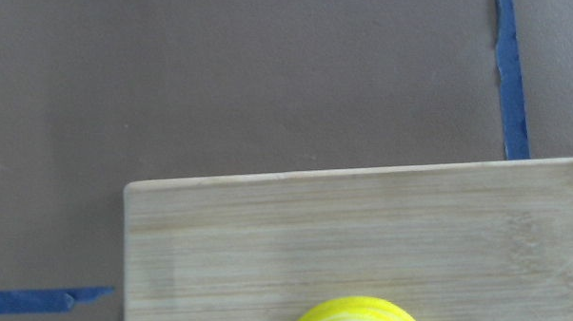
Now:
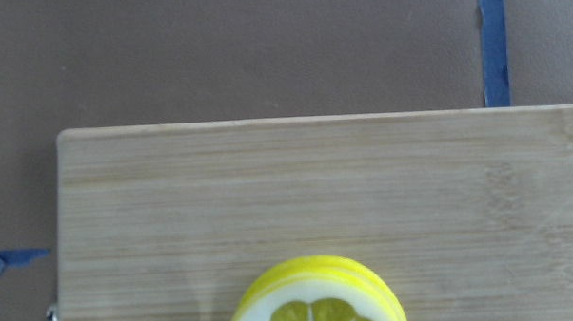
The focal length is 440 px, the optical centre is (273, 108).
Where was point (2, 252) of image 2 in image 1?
[72, 289]
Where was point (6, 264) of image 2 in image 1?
[75, 300]
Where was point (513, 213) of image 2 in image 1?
[534, 258]
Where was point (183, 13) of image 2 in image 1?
[230, 76]
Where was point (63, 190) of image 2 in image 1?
[129, 236]
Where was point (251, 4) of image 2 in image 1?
[290, 67]
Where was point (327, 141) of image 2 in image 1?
[362, 193]
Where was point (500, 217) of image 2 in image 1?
[522, 261]
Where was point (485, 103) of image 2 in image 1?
[506, 155]
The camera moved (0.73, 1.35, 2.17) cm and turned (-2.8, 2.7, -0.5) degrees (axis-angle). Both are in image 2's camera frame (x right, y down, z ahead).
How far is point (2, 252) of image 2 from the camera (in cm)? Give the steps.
In image 1: (72, 289)
Lens distortion: small
Corrected for the turn = (72, 289) rotated by (2.8, -2.7, 0.5) degrees = (49, 266)
Parallax in x = 49 - 2 = 47 px
Pixels from centre = 49 - 273 = -224 px
Depth = (focal length · move right - pixels from centre · move ahead) / parallax = (440 · 0.73 - (-224) · 2.17) / 47 = (321.2 - (-486.08)) / 47 = 807.28 / 47 = 17.2 cm
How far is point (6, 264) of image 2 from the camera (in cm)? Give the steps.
In image 1: (75, 300)
Lens distortion: small
Corrected for the turn = (75, 300) rotated by (2.8, -2.7, 0.5) degrees = (52, 277)
Parallax in x = 52 - 6 = 46 px
Pixels from centre = 52 - 273 = -221 px
Depth = (focal length · move right - pixels from centre · move ahead) / parallax = (440 · 0.73 - (-221) · 2.17) / 46 = (321.2 - (-479.57)) / 46 = 800.77 / 46 = 17.4 cm
